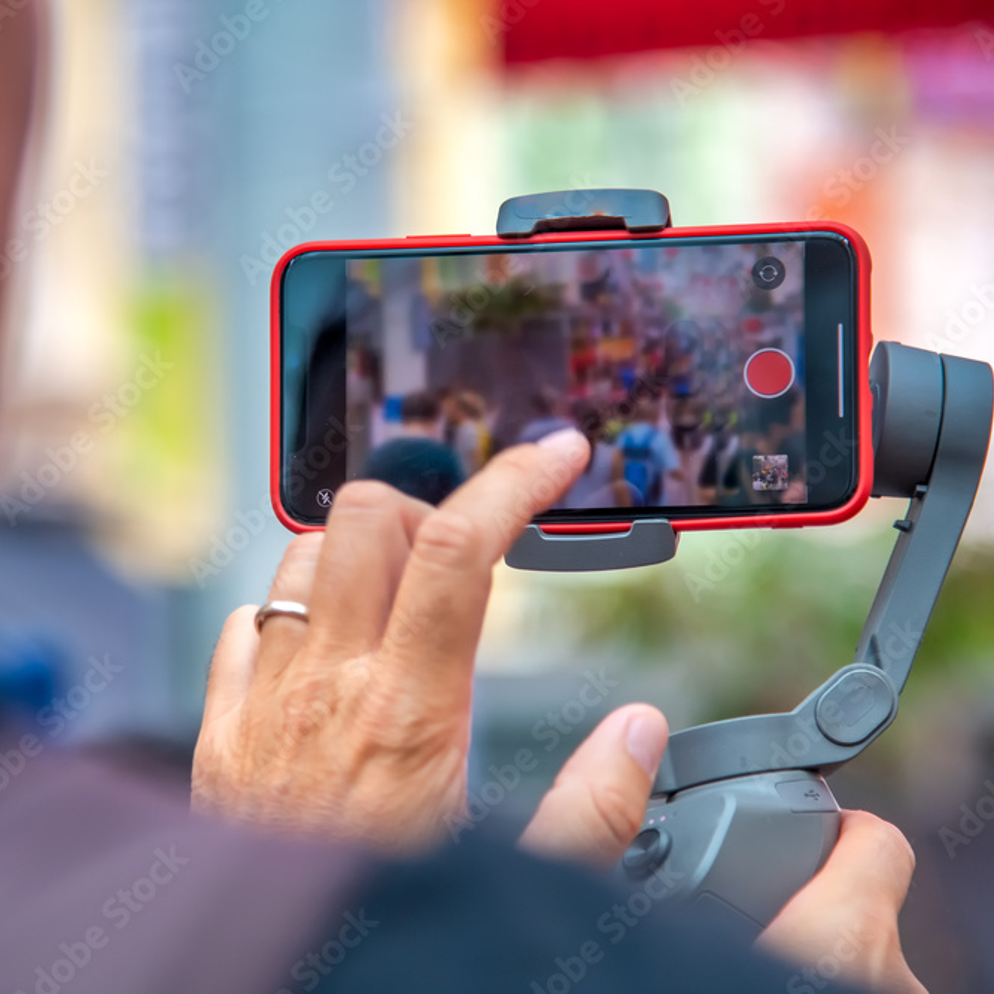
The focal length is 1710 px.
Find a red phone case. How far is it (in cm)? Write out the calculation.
Location: (617, 234)
Opposite edges: (273, 342), (868, 382)
Span in pixels = sqrt((868 - 273)^2 + (382 - 342)^2) = 596 px
Real span ≈ 15.2 cm
Depth = focal length * real span / span in pixels = 1710 * 15.2 / 596 = 43.6 cm
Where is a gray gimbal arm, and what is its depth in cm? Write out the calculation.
Location: (911, 584)
Opposite edges: (777, 768), (978, 365)
Span in pixels = sqrt((978 - 777)^2 + (768 - 365)^2) = 450 px
Real span ≈ 11.6 cm
Depth = focal length * real span / span in pixels = 1710 * 11.6 / 450 = 44.1 cm
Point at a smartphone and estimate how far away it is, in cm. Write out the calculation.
Location: (589, 358)
Opposite edges: (276, 367), (866, 376)
Span in pixels = sqrt((866 - 276)^2 + (376 - 367)^2) = 590 px
Real span ≈ 15.4 cm
Depth = focal length * real span / span in pixels = 1710 * 15.4 / 590 = 44.6 cm
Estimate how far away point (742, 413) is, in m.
0.447
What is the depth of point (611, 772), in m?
0.396
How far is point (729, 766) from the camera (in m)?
0.442
